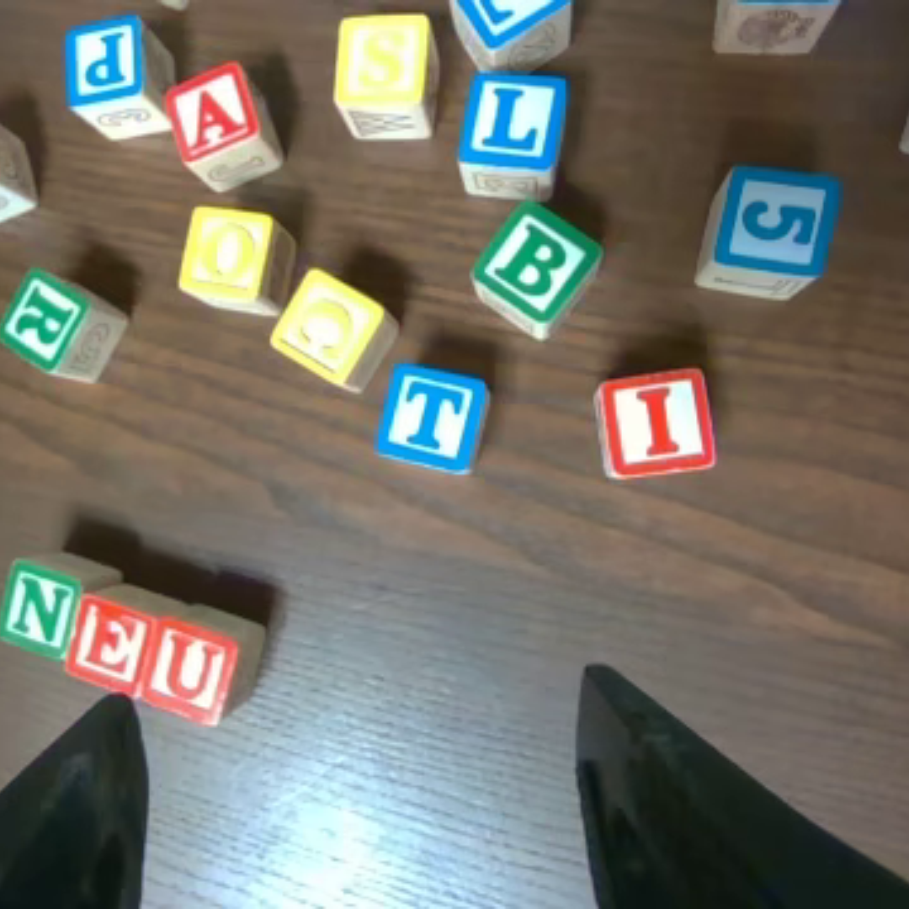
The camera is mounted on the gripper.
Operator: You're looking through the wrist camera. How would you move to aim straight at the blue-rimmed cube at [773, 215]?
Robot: Right 5.0 inches, up 1.4 inches
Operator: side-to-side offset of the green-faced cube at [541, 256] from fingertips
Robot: Right 2.5 inches
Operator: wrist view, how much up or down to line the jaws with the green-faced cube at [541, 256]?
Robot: Up 0.8 inches
